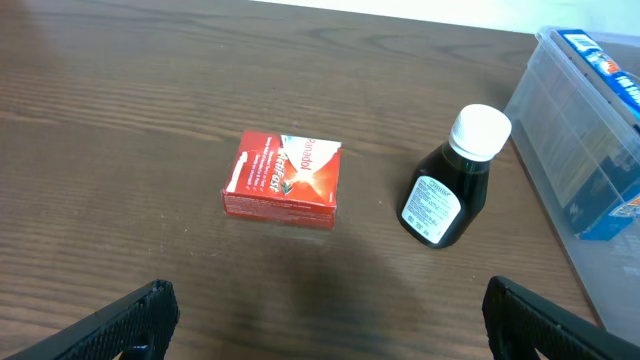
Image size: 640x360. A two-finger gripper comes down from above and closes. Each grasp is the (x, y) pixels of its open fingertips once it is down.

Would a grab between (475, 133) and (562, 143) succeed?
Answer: No

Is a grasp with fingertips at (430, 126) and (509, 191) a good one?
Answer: Yes

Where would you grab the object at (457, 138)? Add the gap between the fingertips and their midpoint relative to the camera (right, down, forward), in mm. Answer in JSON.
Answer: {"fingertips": [[405, 151], [524, 164]], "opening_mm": 78, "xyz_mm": [91, -14, 207]}

